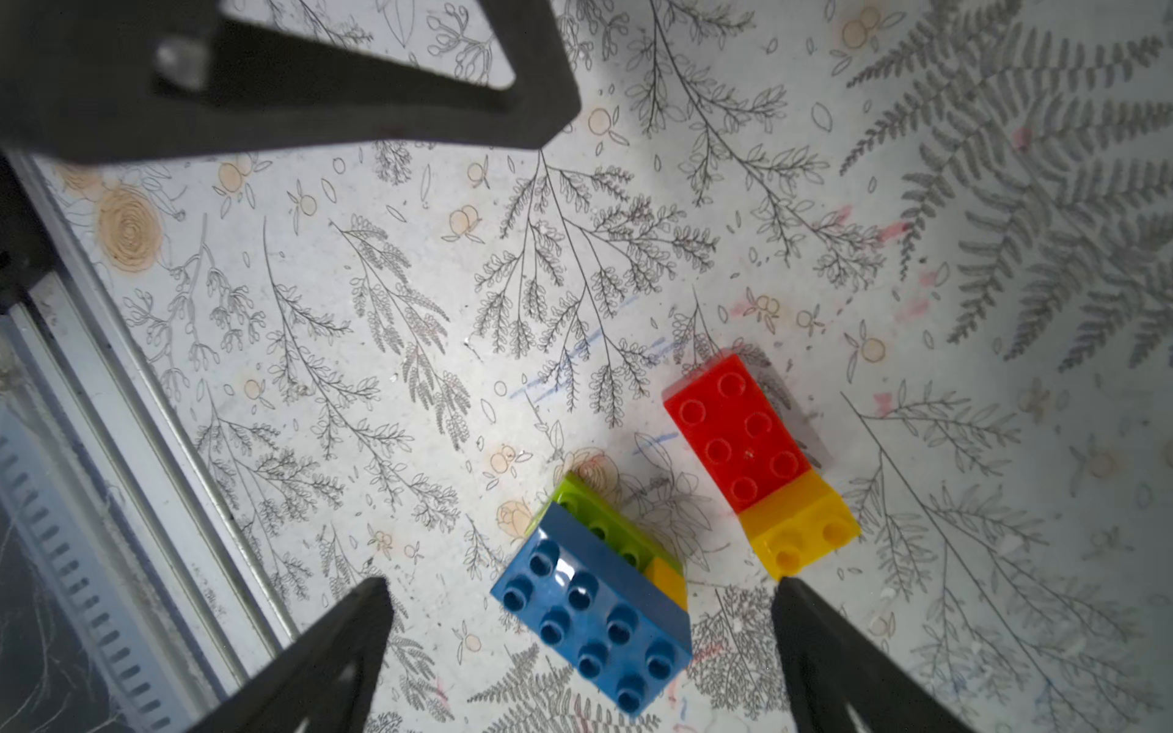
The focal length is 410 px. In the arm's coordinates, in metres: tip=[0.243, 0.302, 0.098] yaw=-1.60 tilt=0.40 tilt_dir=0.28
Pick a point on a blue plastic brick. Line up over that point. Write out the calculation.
Blue plastic brick: pixel (568, 586)
Spot straight below the gripper: (608, 473)
Offset right in the image ≈ -0.009 m
Offset up in the image ≈ -0.020 m
Image right, in the arm's axes = (cos(yaw), sin(yaw)) = (cos(-1.60), sin(-1.60)) = (-0.029, -1.000)
Image up, in the arm's axes = (-sin(yaw), cos(yaw)) = (1.000, -0.029)
Move = offset right × image right + offset up × image up = -0.009 × (-0.029, -1.000) + (-0.020) × (1.000, -0.029) = (-0.020, 0.010) m
New position = tip + move = (0.243, 0.302) + (-0.020, 0.010) = (0.223, 0.312) m
Length of the move = √((-0.020)² + 0.010²) = 0.022 m
Lined up to begin with (within 0.02 m)? 0.022 ≥ 0.02, so no
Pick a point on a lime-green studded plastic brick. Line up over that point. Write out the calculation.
Lime-green studded plastic brick: pixel (613, 528)
Spot straight below the gripper: (608, 473)
Offset right in the image ≈ 0.004 m
Offset up in the image ≈ -0.018 m
Image right, in the arm's axes = (cos(yaw), sin(yaw)) = (cos(-1.60), sin(-1.60)) = (-0.029, -1.000)
Image up, in the arm's axes = (-sin(yaw), cos(yaw)) = (1.000, -0.029)
Move = offset right × image right + offset up × image up = 0.004 × (-0.029, -1.000) + (-0.018) × (1.000, -0.029) = (-0.018, -0.003) m
New position = tip + move = (0.243, 0.302) + (-0.018, -0.003) = (0.225, 0.299) m
Length of the move = √((-0.018)² + (-0.003)²) = 0.018 m
Lined up to begin with (within 0.02 m)? 0.018 < 0.02, so yes
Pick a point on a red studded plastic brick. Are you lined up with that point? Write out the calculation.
Red studded plastic brick: pixel (730, 426)
Spot straight below the gripper: (608, 473)
Offset right in the image ≈ 0.046 m
Offset up in the image ≈ 0.026 m
Image right, in the arm's axes = (cos(yaw), sin(yaw)) = (cos(-1.60), sin(-1.60)) = (-0.029, -1.000)
Image up, in the arm's axes = (-sin(yaw), cos(yaw)) = (1.000, -0.029)
Move = offset right × image right + offset up × image up = 0.046 × (-0.029, -1.000) + 0.026 × (1.000, -0.029) = (0.025, -0.047) m
New position = tip + move = (0.243, 0.302) + (0.025, -0.047) = (0.268, 0.255) m
Length of the move = √(0.025² + (-0.047)²) = 0.053 m
Lined up (within 0.02 m)? 0.053 ≥ 0.02, so no
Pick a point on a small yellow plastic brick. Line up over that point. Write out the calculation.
Small yellow plastic brick: pixel (800, 523)
Spot straight below the gripper: (608, 473)
Offset right in the image ≈ 0.065 m
Offset up in the image ≈ 0.002 m
Image right, in the arm's axes = (cos(yaw), sin(yaw)) = (cos(-1.60), sin(-1.60)) = (-0.029, -1.000)
Image up, in the arm's axes = (-sin(yaw), cos(yaw)) = (1.000, -0.029)
Move = offset right × image right + offset up × image up = 0.065 × (-0.029, -1.000) + 0.002 × (1.000, -0.029) = (0.000, -0.065) m
New position = tip + move = (0.243, 0.302) + (0.000, -0.065) = (0.243, 0.237) m
Length of the move = √(0.000² + (-0.065)²) = 0.065 m
Lined up to begin with (within 0.02 m)? 0.065 ≥ 0.02, so no
